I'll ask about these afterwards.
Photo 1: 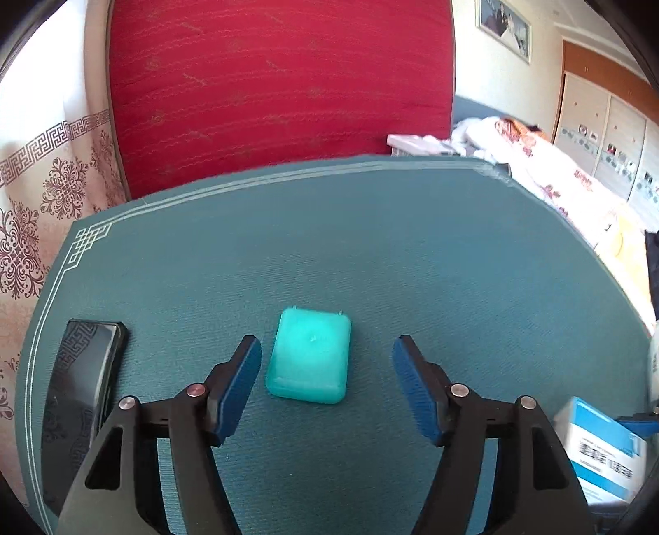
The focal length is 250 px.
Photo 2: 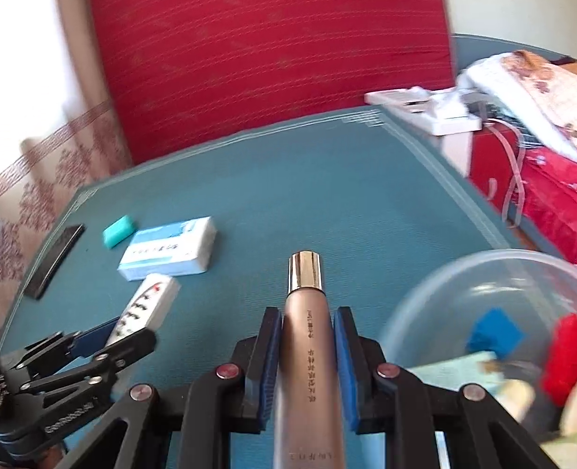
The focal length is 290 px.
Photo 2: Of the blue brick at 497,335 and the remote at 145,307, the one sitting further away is the remote.
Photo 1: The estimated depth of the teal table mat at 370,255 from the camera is 0.192 m.
